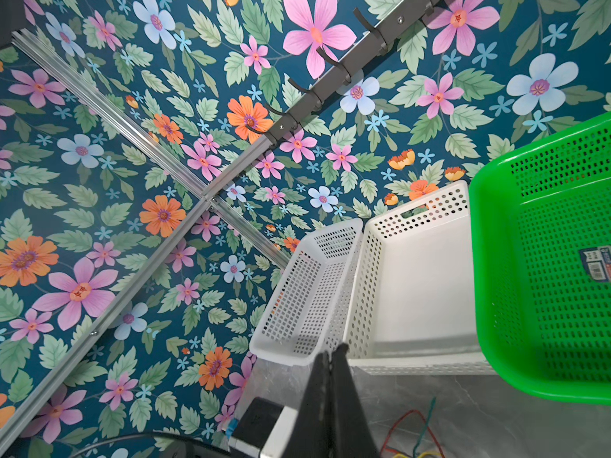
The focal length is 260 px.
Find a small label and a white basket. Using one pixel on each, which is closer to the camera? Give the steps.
Small label: pixel (601, 265), depth ≈ 36.0 cm
White basket: pixel (302, 324), depth ≈ 74.1 cm
Compare the depths: 36.0 < 74.1
Answer: small label
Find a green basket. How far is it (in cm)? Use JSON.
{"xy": [580, 338], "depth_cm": 33.1}
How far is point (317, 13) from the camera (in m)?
0.43
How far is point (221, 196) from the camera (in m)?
0.87
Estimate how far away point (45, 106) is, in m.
0.67
